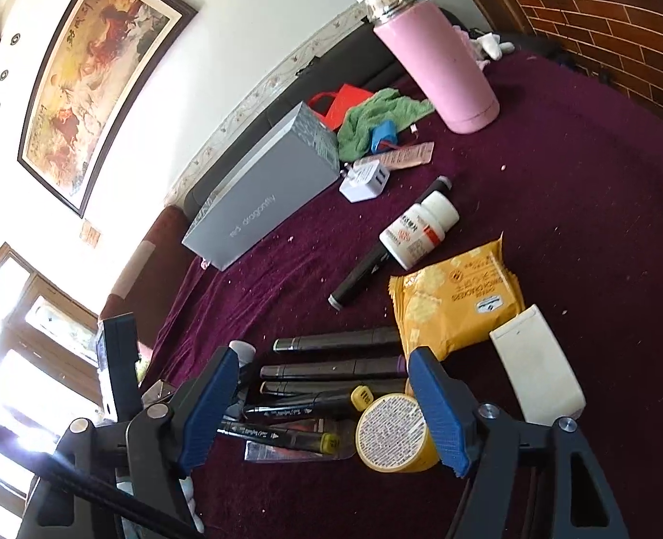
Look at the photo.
1. How much more remote from the camera is the spot at (178, 198) than the spot at (359, 174)? Reply in plain English.
Around 1.48 m deeper.
2. How much more remote from the camera is the spot at (140, 299) than the yellow jar at (394, 434)? Reply in plain English.
Around 1.20 m deeper.
3. How much more remote from the camera is the spot at (246, 386) than the spot at (424, 280)? Reply in plain English.
Around 0.09 m deeper.
4. Taking depth into account, what's the distance between the yellow jar at (394, 434) and the spot at (357, 329)? Reply in plain English.
Around 0.11 m, point to point.
5. In this picture, how far from the camera is the spot at (357, 329)? Reply in plain English.
About 0.22 m.
6. How far away does the spot at (256, 77) sit from the point where this was shot? Reply in plain English.
I'd say 1.31 m.
7. What distance separates the spot at (246, 386) from the spot at (140, 299)? Reply in plain English.
Roughly 1.41 m.
